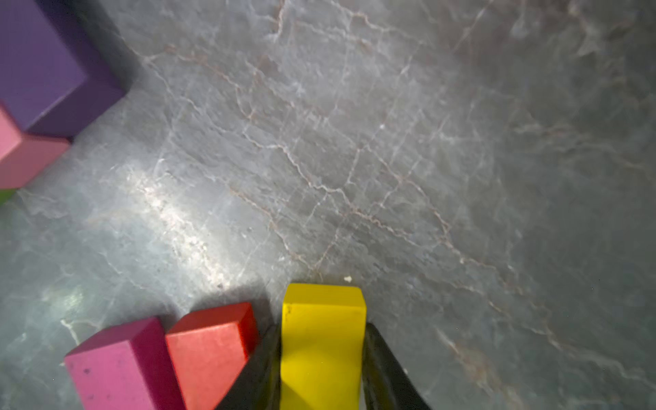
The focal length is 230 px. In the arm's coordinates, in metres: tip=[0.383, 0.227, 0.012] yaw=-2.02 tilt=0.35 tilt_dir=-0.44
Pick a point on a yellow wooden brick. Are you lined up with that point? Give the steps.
Yellow wooden brick: pixel (323, 351)
Going straight down, the gripper lands at: (322, 335)
Gap right in the image ≈ 0.001 m
Gap up in the image ≈ 0.003 m
Image right, in the arm's axes = (cos(yaw), sin(yaw)) = (cos(-2.02), sin(-2.02)) = (-0.434, -0.901)
Image up, in the arm's axes = (-sin(yaw), cos(yaw)) = (0.901, -0.434)
Move = gap right · image right + gap up · image up = 0.001 · (-0.434, -0.901) + 0.003 · (0.901, -0.434) = (0.002, -0.002) m
Goal = tip + move = (0.383, 0.227) + (0.002, -0.002) = (0.385, 0.225) m
Distance to move = √(0.002² + (-0.002)²) = 0.003 m
Lined up (within 0.02 m)? 0.003 < 0.02, so yes
